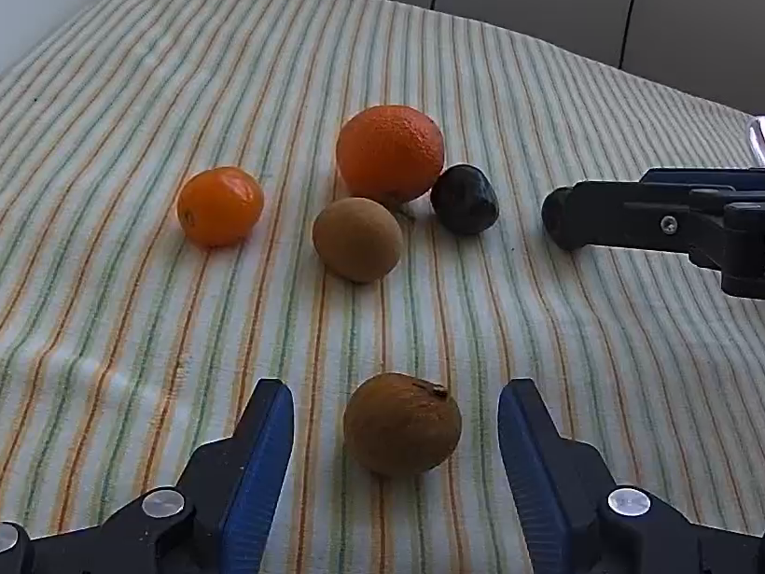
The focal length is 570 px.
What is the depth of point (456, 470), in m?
0.136
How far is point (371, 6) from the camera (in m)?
0.332
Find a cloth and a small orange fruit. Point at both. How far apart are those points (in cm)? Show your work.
Cloth: pixel (21, 343), depth ≈ 12.8 cm
Small orange fruit: pixel (218, 204), depth ≈ 16.3 cm
Gap across the image ≈ 6.1 cm
Depth gap = 16.3 - 12.8 = 3.5 cm
Straight-line distance = √(gap across the image² + depth gap²) = √(6.1² + 3.5²) = 7.0 cm
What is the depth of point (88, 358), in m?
0.132
